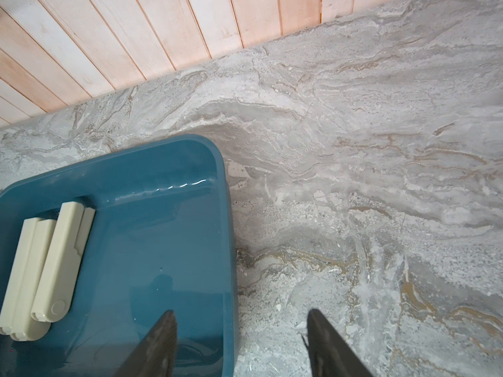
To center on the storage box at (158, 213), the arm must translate left.
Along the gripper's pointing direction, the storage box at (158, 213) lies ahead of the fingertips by 20cm.
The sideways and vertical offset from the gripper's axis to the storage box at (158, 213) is 12cm to the left and 7cm down.
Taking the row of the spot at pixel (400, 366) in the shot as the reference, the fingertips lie above it.
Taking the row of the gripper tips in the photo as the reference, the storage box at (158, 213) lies above it.
